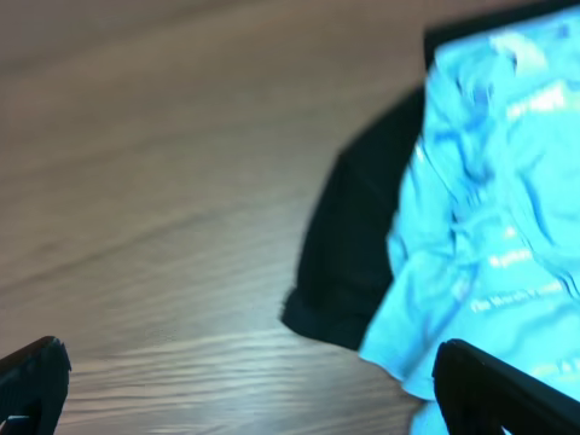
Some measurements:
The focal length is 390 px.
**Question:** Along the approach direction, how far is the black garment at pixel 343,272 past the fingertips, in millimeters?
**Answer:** 221 mm ahead.

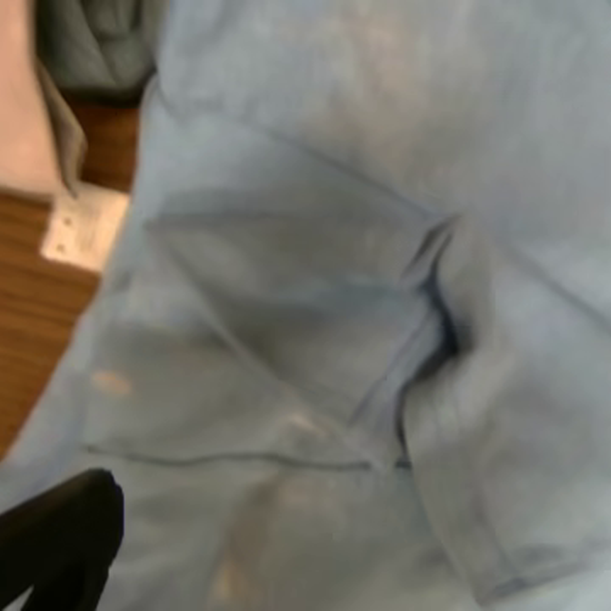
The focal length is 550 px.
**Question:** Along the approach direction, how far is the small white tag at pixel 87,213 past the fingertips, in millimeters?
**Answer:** 102 mm ahead.

